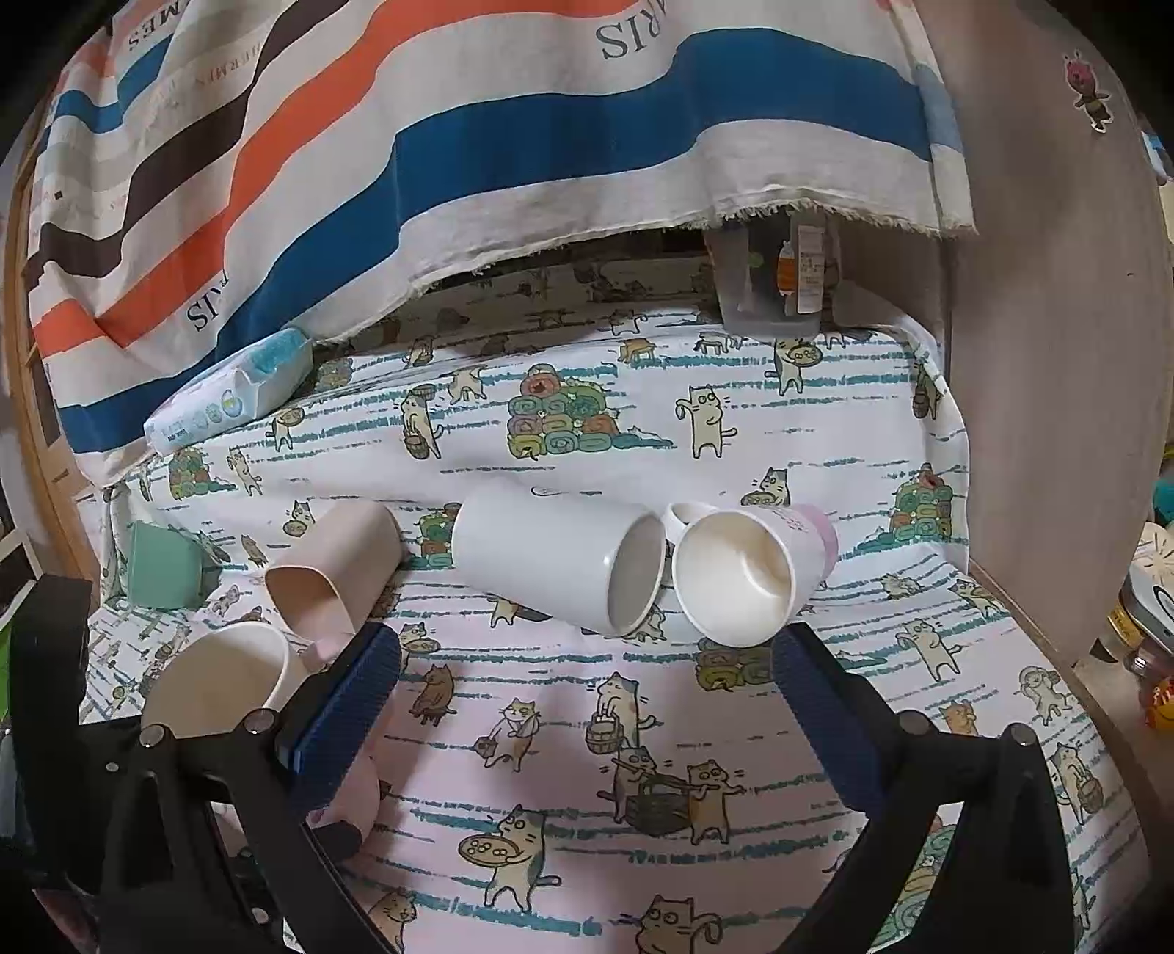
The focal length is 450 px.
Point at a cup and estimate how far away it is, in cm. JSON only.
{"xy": [577, 558], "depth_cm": 23.6}
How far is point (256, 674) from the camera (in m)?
0.156
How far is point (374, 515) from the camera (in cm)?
32.7
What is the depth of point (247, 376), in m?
0.300
